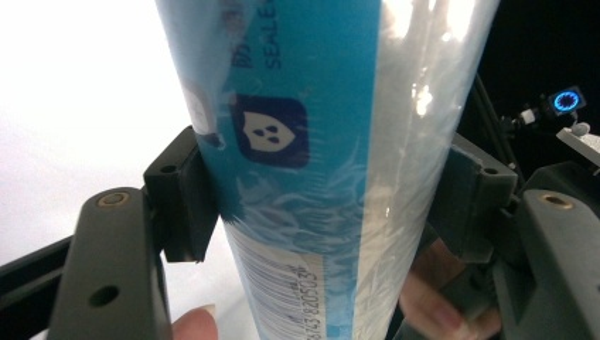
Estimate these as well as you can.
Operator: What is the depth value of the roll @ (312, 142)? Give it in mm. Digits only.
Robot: 62
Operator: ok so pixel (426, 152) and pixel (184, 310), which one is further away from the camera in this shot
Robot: pixel (184, 310)
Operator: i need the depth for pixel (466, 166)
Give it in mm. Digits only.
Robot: 83
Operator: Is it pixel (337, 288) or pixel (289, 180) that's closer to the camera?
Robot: pixel (289, 180)
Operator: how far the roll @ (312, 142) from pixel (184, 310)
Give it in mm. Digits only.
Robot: 192
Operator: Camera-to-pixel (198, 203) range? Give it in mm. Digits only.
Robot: 84
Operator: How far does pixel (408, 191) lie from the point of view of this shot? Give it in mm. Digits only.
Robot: 75
